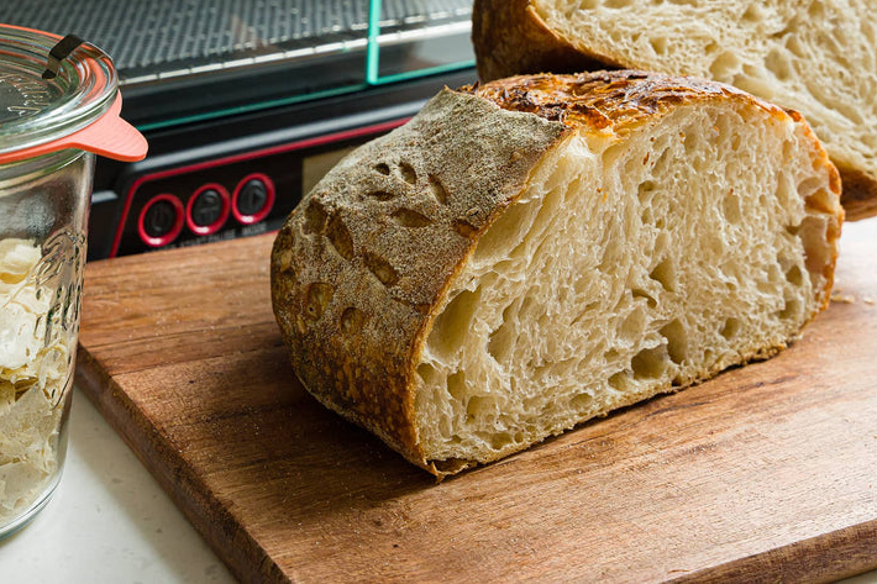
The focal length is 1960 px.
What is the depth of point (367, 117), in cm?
65.7
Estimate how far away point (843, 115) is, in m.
0.614
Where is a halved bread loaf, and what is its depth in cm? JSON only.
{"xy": [551, 258], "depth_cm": 51.9}
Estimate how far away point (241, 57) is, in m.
0.630
